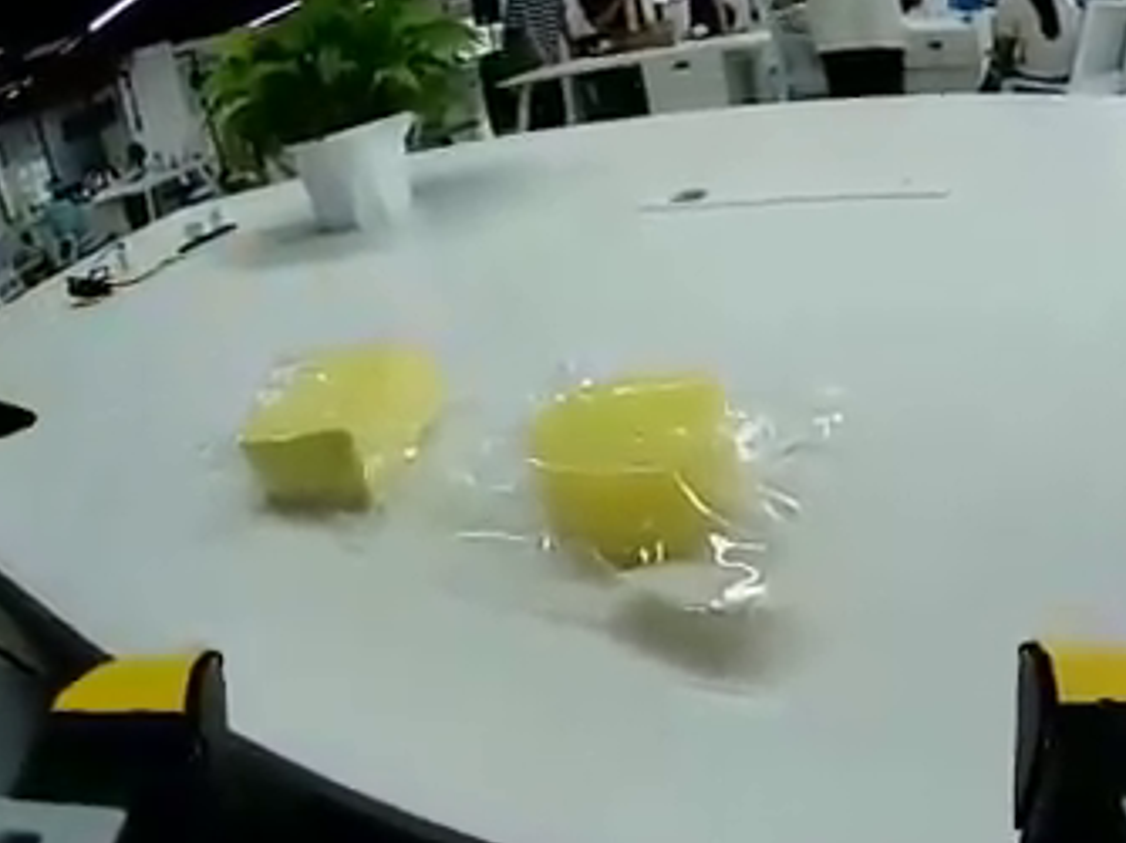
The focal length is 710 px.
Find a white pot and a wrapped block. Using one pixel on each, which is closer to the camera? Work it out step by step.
White pot: at (355, 177), depth ~ 82.9 cm
Wrapped block: at (638, 463), depth ~ 25.0 cm
Compare the depths: 25.0 < 82.9
Closer: wrapped block
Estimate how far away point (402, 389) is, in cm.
34.0
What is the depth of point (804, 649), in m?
0.204
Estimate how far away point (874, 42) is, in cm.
240.8
